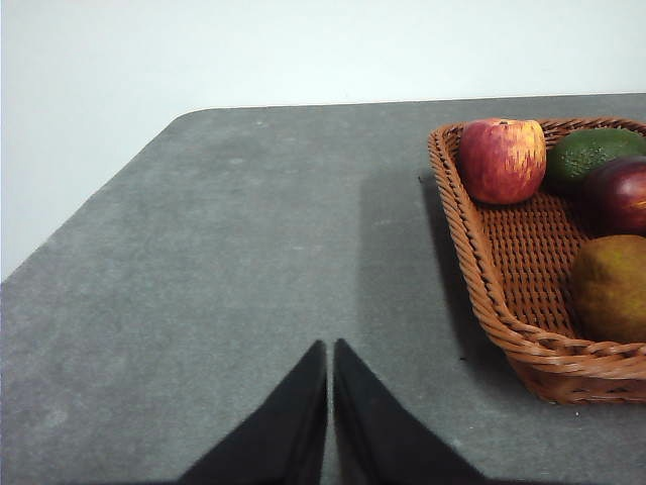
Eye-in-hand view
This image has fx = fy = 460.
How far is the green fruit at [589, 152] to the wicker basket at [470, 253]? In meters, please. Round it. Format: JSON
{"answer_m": 0.19}

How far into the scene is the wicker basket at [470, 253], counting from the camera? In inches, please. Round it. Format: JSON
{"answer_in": 10}

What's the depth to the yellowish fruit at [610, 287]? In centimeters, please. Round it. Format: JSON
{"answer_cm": 25}

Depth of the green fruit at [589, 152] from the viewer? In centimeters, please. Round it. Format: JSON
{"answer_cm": 37}

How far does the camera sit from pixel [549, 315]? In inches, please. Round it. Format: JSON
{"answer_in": 11}

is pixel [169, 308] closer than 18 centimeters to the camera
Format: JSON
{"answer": false}

